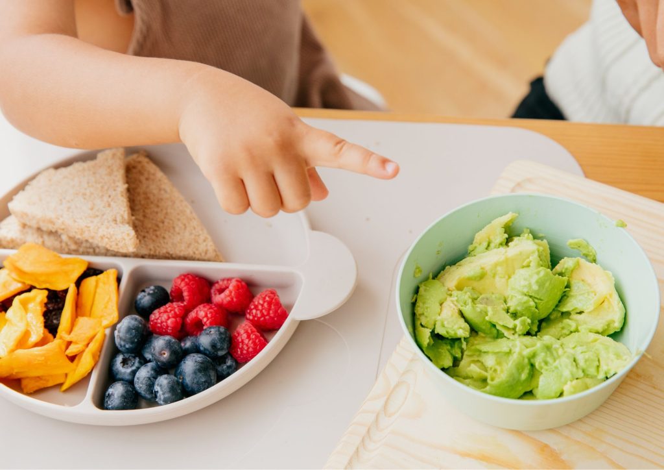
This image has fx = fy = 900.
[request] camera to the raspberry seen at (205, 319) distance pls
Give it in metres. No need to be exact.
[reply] Around 0.44 m.
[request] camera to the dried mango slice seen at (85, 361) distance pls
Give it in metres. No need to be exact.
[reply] Around 0.43 m.
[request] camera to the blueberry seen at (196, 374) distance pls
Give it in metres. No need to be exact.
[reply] Around 0.42 m.
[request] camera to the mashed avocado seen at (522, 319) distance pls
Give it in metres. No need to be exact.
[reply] Around 0.38 m.
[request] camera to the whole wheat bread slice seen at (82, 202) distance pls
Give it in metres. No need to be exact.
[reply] Around 0.50 m.
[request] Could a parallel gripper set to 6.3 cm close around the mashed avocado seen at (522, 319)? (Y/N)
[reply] N.
